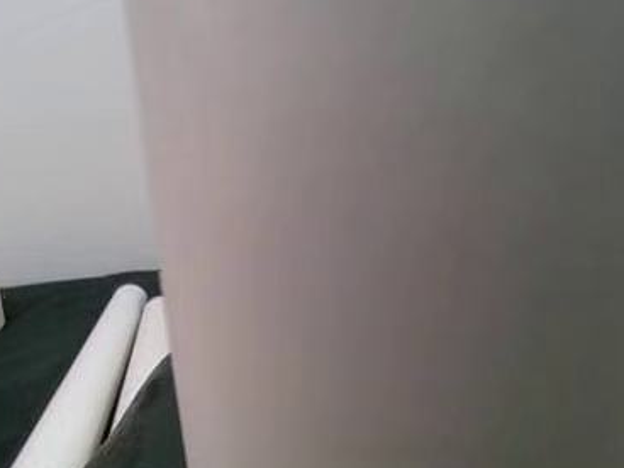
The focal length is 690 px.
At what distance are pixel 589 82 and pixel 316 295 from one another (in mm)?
24

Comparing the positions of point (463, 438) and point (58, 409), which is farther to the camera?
point (58, 409)

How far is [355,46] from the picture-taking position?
46 mm

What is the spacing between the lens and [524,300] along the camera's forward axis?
0.162ft

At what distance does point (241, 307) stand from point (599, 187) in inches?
1.12

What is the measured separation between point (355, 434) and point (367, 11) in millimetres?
32

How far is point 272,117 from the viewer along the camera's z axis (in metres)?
0.050

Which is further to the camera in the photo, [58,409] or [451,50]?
[58,409]

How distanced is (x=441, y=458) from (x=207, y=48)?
0.119ft

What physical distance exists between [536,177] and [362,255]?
0.013 meters

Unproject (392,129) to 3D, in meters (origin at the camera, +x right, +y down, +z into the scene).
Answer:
(0.006, -0.007, 0.047)

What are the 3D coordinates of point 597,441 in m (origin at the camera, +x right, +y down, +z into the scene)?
(0.023, 0.017, 0.054)

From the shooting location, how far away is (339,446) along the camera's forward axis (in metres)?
0.055

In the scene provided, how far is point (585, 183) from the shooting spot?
46 mm

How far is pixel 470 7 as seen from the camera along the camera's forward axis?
0.044m

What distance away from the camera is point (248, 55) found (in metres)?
0.049

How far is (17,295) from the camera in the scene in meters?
0.566

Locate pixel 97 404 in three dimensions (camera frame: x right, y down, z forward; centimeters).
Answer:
(-11.1, 8.9, 35.7)

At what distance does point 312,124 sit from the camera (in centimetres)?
4.9
